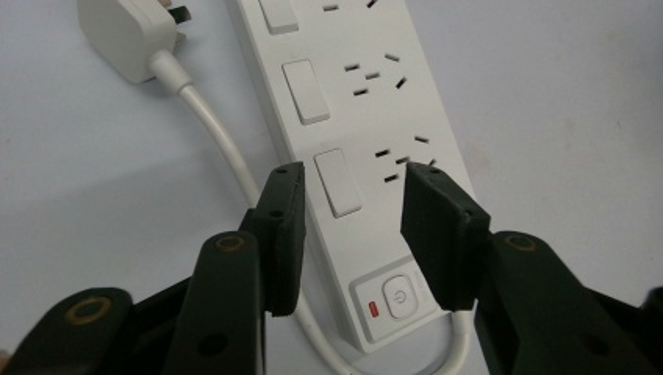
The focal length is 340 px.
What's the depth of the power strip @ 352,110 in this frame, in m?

approx. 0.160 meters

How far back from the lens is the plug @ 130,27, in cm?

approx. 12.9 centimeters

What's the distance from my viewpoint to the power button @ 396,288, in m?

approx. 0.152 meters

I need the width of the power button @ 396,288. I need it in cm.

approx. 1.3 centimeters

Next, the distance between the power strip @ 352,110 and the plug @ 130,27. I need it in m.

approx. 0.096 meters

